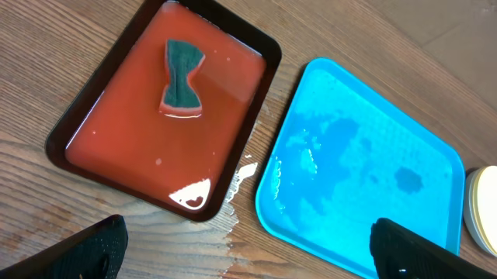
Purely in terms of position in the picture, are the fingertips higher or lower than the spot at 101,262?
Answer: The fingertips are higher in the picture.
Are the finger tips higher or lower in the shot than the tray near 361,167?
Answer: In the shot, the finger tips appear lower than the tray near 361,167.
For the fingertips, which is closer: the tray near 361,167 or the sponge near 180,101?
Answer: That's the sponge.
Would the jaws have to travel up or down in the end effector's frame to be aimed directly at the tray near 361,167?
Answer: Move the gripper down.
